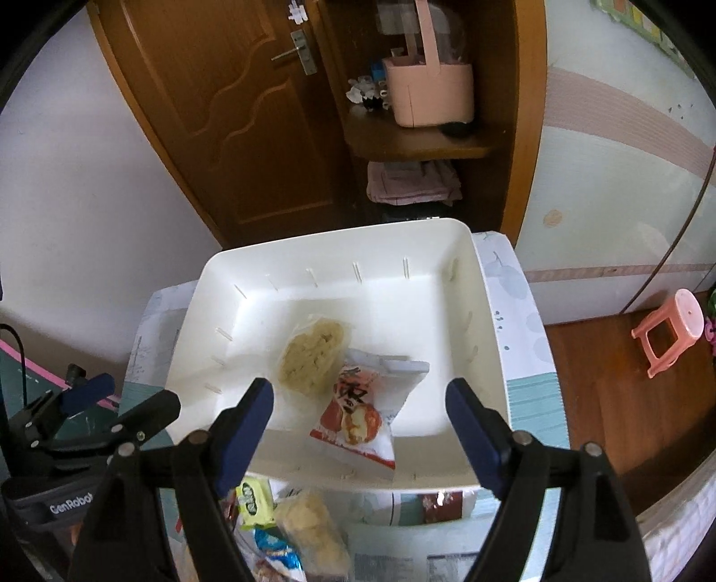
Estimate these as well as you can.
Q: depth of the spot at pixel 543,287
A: 27.4 inches
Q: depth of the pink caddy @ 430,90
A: 15.9 inches
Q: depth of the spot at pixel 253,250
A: 12.2 inches
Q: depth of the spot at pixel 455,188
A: 28.3 inches
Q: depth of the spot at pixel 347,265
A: 12.9 inches
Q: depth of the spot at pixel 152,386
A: 13.4 inches
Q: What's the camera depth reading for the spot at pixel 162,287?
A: 39.5 inches
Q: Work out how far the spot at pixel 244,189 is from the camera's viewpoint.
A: 45.3 inches
